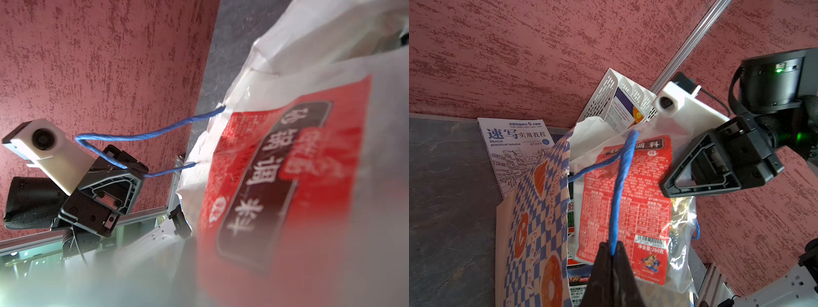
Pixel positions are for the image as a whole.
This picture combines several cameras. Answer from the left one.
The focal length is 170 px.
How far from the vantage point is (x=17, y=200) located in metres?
0.204

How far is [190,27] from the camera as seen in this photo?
1.906 feet

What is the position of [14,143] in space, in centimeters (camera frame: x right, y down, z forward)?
(-18.0, -0.9, 15.1)

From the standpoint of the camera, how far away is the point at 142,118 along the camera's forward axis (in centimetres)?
62.6

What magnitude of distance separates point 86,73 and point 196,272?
592 millimetres

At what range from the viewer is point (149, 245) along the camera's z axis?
458mm

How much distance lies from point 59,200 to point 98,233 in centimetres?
8.7

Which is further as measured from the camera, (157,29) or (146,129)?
(146,129)

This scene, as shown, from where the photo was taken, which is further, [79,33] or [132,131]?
[132,131]

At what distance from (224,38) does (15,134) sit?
0.551 metres

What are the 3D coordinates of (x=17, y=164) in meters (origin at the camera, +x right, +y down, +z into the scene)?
(-0.553, 0.031, 0.474)

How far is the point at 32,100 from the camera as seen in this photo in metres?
0.434

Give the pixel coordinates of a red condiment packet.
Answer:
(284, 186)

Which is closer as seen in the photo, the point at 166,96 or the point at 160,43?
the point at 160,43

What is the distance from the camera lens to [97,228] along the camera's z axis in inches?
7.86

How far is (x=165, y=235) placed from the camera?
47.6 centimetres

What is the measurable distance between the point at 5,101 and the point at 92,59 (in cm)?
23.5

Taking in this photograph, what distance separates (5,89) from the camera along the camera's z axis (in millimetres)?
397
